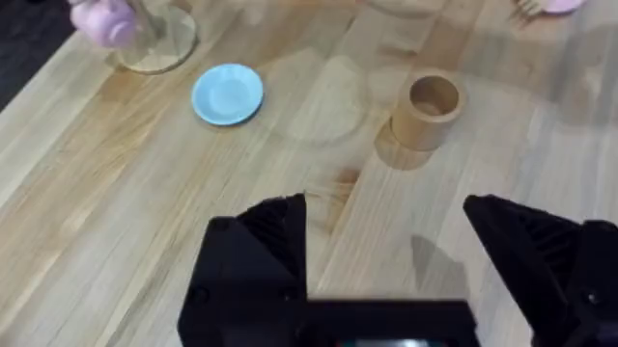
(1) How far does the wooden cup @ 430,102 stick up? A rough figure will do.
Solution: 6 cm.
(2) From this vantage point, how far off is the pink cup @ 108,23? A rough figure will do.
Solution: 35 cm.
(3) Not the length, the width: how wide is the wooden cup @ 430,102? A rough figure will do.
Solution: 5 cm.
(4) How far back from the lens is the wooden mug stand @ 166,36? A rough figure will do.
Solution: 43 cm.
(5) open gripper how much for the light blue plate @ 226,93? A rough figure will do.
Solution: 8 cm.
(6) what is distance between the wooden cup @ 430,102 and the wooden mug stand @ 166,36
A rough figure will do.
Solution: 32 cm.
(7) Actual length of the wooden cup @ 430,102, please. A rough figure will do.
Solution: 8 cm.
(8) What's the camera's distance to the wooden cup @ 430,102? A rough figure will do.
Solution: 36 cm.
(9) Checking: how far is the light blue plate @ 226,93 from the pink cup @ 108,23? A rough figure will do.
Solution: 13 cm.
